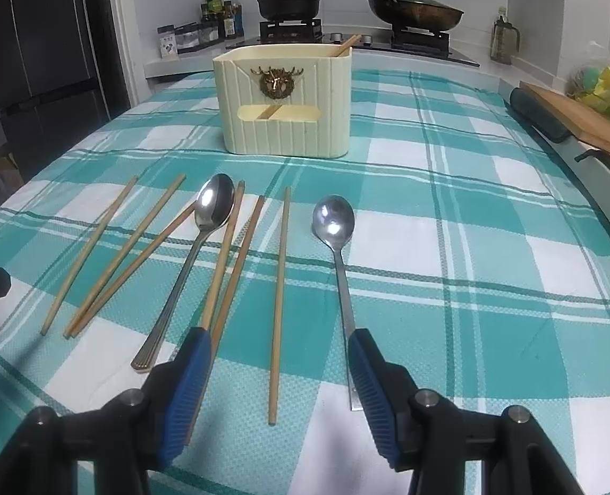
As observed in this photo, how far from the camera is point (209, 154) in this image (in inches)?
15.66

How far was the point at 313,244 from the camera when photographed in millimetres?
269

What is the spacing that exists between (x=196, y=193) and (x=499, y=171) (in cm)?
37.6

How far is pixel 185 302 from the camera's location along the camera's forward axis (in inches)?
8.71

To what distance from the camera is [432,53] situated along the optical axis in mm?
780

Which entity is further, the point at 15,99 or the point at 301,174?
the point at 15,99

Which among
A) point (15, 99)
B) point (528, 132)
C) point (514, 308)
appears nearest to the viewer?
point (514, 308)

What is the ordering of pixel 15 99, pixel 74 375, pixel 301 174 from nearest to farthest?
pixel 74 375 < pixel 301 174 < pixel 15 99

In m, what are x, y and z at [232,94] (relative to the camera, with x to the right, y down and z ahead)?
(-0.081, -0.176, 0.340)

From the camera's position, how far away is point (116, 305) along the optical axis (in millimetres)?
217

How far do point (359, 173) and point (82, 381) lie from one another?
32.6cm

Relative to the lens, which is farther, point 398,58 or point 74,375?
point 398,58

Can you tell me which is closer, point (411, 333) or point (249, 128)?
point (411, 333)

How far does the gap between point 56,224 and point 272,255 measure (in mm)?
263

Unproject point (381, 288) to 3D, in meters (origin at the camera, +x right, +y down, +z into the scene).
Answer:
(0.056, 0.030, 0.232)

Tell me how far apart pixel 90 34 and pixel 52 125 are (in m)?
0.471

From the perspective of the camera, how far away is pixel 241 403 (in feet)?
0.544

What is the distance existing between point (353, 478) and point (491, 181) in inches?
14.02

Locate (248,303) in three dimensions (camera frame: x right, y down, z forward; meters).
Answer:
(-0.039, 0.039, 0.222)

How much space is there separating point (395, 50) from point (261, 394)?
0.909 metres

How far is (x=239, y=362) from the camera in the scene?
0.187 meters

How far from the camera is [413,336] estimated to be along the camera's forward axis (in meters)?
0.200

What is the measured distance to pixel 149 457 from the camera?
2.19 inches
